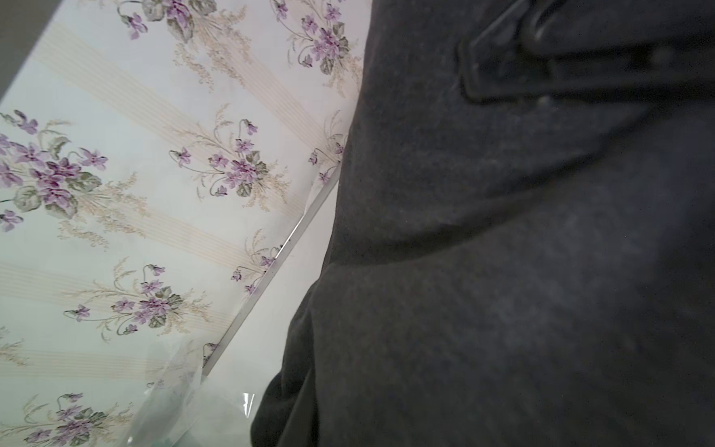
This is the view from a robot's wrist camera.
### So how far is the surface at (267,236) from the surface at (265,110) in centimetres?
18 centimeters

### What's the distance from my viewpoint to the surface at (584,53) in centimetres?
5 centimeters

### Give me the depth of the surface at (267,236). Use centimetres.
44 centimeters

### Answer this for the image: the surface at (53,83) closer to the camera than the surface at (141,165)?
Yes

